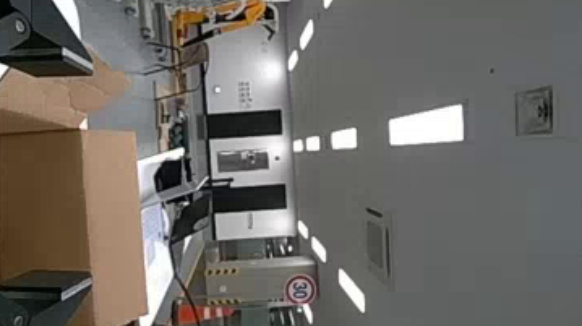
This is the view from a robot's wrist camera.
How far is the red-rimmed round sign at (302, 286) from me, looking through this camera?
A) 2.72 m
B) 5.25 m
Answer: B) 5.25 m
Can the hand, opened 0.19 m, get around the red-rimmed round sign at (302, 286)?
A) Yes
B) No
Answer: B) No
